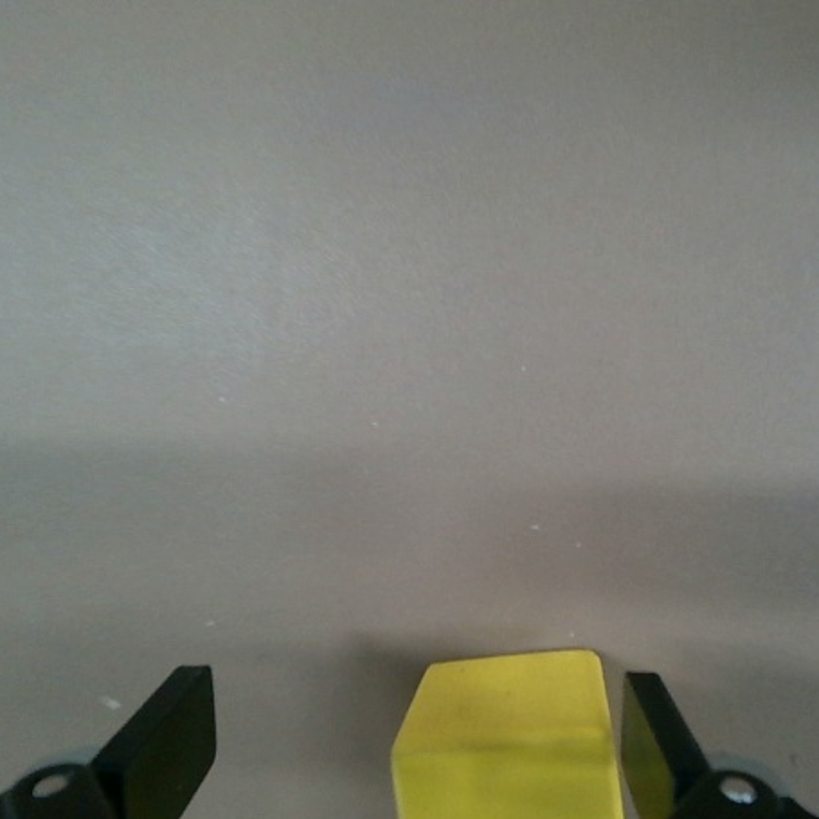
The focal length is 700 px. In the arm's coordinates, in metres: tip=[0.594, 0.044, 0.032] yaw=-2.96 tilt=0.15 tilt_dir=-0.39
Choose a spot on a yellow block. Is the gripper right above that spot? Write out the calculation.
Yellow block: pixel (513, 747)
Spot straight below the gripper: (447, 639)
Gap right in the image: about 0.021 m
Gap up in the image: about -0.006 m
Image right, in the arm's axes = (cos(yaw), sin(yaw)) = (cos(-2.96), sin(-2.96)) = (-0.984, -0.181)
Image up, in the arm's axes = (-sin(yaw), cos(yaw)) = (0.181, -0.984)
Move = gap right * image right + gap up * image up = 0.021 * (-0.984, -0.181) + (-0.006) * (0.181, -0.984) = (-0.022, 0.002) m
Target = tip + move = (0.594, 0.044) + (-0.022, 0.002) = (0.572, 0.046) m
Length of the move = sqrt((-0.022)^2 + 0.002^2) = 0.022 m
Lined up (within 0.02 m)? 0.022 >= 0.02, so no
